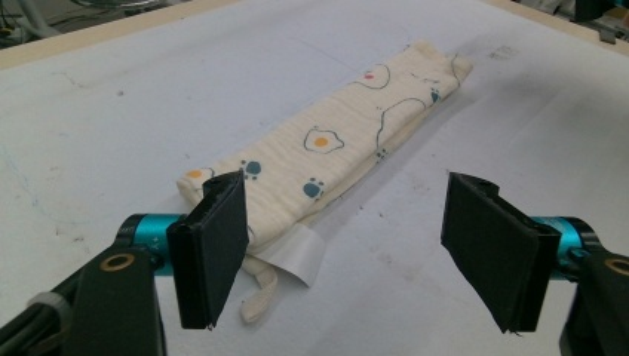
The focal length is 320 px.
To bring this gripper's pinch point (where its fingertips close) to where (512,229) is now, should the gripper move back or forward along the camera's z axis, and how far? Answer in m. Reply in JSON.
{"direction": "back", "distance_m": 0.040}

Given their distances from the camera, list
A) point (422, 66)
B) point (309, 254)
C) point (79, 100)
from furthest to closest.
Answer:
point (422, 66) > point (79, 100) > point (309, 254)

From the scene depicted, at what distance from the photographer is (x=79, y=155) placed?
230 mm

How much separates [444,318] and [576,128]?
0.256m

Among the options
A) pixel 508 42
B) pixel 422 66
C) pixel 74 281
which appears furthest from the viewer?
pixel 508 42

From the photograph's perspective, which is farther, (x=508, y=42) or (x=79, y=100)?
(x=508, y=42)

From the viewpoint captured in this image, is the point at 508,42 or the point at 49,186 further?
the point at 508,42

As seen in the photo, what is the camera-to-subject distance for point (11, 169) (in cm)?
21.6

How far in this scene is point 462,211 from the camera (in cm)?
9.5

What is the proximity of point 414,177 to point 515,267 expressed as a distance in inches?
7.07

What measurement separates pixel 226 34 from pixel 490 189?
35.0cm

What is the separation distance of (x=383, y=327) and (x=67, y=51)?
0.375 metres

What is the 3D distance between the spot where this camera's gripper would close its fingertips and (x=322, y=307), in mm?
90

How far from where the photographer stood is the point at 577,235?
0.074 m

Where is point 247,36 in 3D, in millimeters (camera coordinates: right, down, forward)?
(-77, -161, 364)

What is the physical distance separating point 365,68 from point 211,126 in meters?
0.176

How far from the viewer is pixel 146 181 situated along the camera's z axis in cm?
22.0

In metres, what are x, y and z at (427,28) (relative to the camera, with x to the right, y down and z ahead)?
(0.149, -0.197, 0.423)

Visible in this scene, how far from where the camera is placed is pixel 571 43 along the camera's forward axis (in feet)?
1.425

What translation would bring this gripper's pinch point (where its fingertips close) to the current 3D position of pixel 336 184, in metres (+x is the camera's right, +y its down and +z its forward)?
(0.004, -0.003, 0.097)

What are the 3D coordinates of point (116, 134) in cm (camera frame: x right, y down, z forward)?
(-15.3, -3.4, 24.7)

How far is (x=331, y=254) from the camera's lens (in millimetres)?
199

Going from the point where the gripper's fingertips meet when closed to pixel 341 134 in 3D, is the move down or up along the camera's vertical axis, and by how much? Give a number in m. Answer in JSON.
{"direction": "up", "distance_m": 0.040}

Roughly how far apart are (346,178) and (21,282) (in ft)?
0.630

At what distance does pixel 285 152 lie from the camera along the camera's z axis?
0.734 feet

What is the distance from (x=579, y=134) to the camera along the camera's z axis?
304 mm

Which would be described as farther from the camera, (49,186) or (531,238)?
(49,186)
